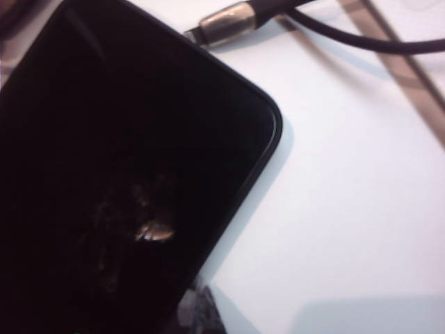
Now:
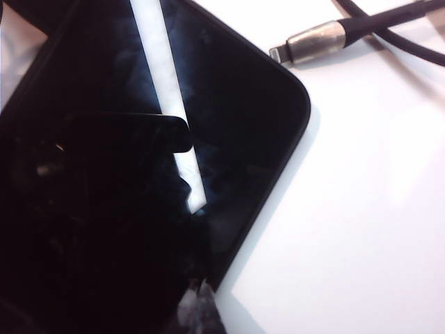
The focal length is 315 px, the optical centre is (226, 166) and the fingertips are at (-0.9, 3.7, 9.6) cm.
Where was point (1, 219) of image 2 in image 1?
out of view
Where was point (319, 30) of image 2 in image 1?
[230, 12]
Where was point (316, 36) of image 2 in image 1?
[227, 18]
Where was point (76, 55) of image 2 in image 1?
out of view
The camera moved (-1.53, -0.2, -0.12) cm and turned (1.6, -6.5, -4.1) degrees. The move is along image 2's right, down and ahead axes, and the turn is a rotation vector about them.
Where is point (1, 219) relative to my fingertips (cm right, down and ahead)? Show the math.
Same point in image 1: out of view, so can't triangulate
Estimated depth: about 11.0 cm
Right of the camera = (x - centre x) * depth / focal length = (1 - 226) * 11.0 / 315 = -7.9 cm
Down from the camera = (y - centre y) * depth / focal length = (219 - 166) * 11.0 / 315 = 1.9 cm
Offset = (right, down, depth) - fingertips = (-7.9, 1.9, 11.0) - (-0.9, 3.7, 9.6) = (-7.0, -1.8, 1.4) cm
Between the fingers? no
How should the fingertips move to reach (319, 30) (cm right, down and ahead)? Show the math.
Same point in image 1: (230, 12)
Lens distortion: small
Corrected for the turn = (230, 12) rotated by (-1.6, 6.5, 4.1) degrees = (276, 23)
Parallax in x = 276 - 319 = -43 px
Pixels from centre = 276 - 226 = 50 px
Depth = (focal length * move right - pixels from centre * move ahead) / parallax = (315 * (-1.53) - 50 * (-0.12)) / (-43) = (-481.95 - (-6)) / (-43) = -475.95 / (-43) = 11.1 cm
Right of the camera = (x - centre x) * depth / focal length = (319 - 226) * 11.1 / 315 = 3.3 cm
Down from the camera = (y - centre y) * depth / focal length = (30 - 166) * 11.1 / 315 = -4.8 cm
Offset = (right, down, depth) - fingertips = (3.3, -4.8, 11.1) - (-0.9, 3.7, 9.6) = (4.2, -8.5, 1.5) cm
Between the fingers? no
